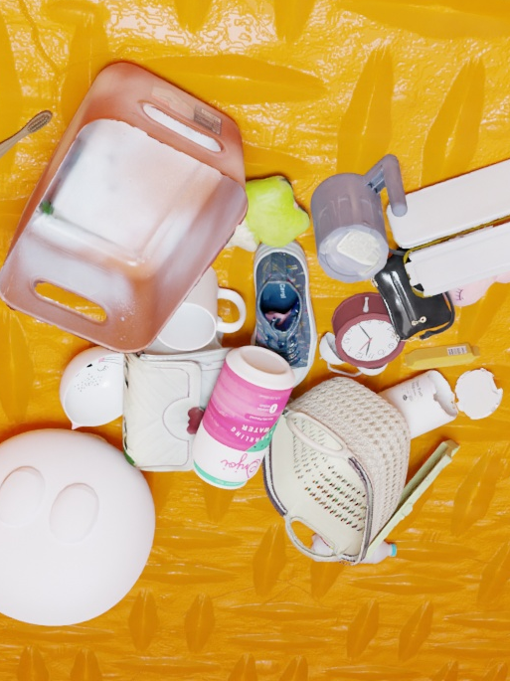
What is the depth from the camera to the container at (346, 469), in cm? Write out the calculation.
Edge pixels: (336, 376), (336, 560)
Actual size across the view ≈ 24.4 cm
Apparent size = 560 - 376 = 184 px
Focal length ≈ 910 px
Depth = focal length × actual size / apparent size = 910 × 24.4 / 184 = 120.7 cm
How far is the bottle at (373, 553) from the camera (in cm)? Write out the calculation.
Edge pixels: (310, 547), (396, 555)
Actual size across the view ≈ 14.0 cm
Apparent size = √((396 - 310)² + (555 - 547)²) = 86 px
Depth = focal length × actual size / apparent size = 910 × 14.0 / 86 = 148.1 cm
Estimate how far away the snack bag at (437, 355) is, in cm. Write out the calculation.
Edge pixels: (404, 360), (479, 353)
Actual size across the view ≈ 10.0 cm
Apparent size = √((479 - 404)² + (360 - 353)²) = 75 px
Depth = focal length × actual size / apparent size = 910 × 10.0 / 75 = 121.3 cm
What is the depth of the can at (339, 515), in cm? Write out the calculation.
Edge pixels: (339, 461), (339, 558)
Actual size across the view ≈ 14.6 cm
Apparent size = 558 - 461 = 97 px
Depth = focal length × actual size / apparent size = 910 × 14.6 / 97 = 137.0 cm
